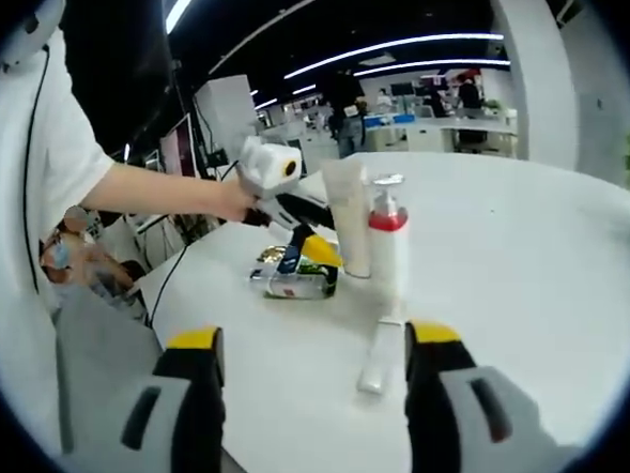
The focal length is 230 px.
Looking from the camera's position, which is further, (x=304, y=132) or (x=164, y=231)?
(x=304, y=132)

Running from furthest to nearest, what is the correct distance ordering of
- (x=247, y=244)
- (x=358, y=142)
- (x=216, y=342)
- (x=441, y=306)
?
(x=358, y=142)
(x=247, y=244)
(x=441, y=306)
(x=216, y=342)

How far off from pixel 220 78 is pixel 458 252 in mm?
5211

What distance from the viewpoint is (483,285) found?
0.808 ft

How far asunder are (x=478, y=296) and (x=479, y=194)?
0.367 meters

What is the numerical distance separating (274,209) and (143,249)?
191.7 cm

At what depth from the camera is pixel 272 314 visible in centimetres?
31.2

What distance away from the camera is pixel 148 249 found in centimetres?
157.1

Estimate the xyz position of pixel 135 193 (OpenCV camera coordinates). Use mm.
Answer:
(-271, -62, 254)

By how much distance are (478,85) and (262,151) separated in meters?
6.149

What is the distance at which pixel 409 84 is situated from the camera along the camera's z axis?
159.49 inches

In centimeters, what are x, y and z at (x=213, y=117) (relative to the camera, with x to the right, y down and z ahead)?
(-209.8, -244.3, 381.3)

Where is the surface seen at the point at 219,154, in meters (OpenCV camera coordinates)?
(-1.968, -1.679, 4.127)

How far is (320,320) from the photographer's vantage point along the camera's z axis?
0.284 meters

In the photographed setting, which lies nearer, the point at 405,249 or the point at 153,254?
the point at 405,249

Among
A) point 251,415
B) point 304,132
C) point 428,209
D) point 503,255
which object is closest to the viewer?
point 251,415

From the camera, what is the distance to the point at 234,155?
4.178 m

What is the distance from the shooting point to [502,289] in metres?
0.226

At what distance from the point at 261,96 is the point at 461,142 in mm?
4699

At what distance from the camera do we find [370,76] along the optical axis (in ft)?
14.948

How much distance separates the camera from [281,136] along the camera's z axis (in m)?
3.239

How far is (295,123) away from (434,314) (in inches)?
134.25

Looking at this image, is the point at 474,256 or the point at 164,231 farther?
the point at 164,231
